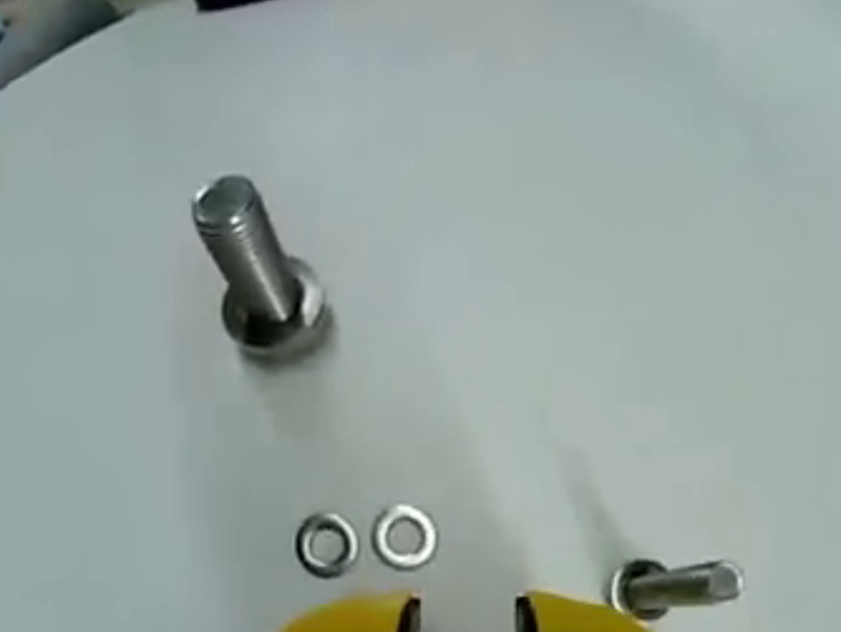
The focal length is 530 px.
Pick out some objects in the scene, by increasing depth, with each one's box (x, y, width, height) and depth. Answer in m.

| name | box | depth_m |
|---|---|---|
| silver metal bolt | [607, 559, 138, 63] | 0.121 |
| silver metal washer | [295, 511, 63, 68] | 0.152 |
| silver metal bolt | [194, 176, 136, 187] | 0.157 |
| silver metal washer | [222, 257, 110, 106] | 0.162 |

